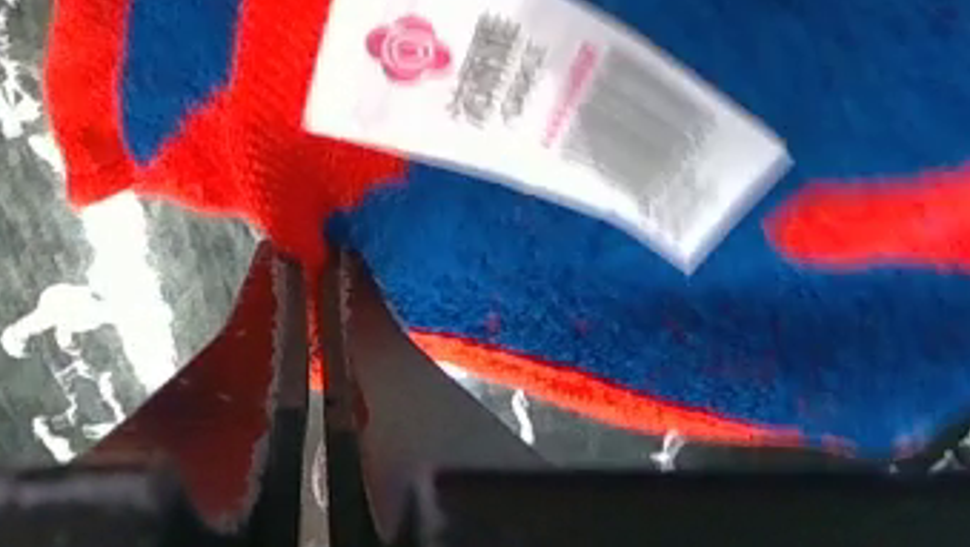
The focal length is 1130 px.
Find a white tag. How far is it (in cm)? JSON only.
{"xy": [467, 64], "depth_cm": 13.0}
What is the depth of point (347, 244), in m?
0.142
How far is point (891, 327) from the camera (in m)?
0.148
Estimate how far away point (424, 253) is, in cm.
14.4
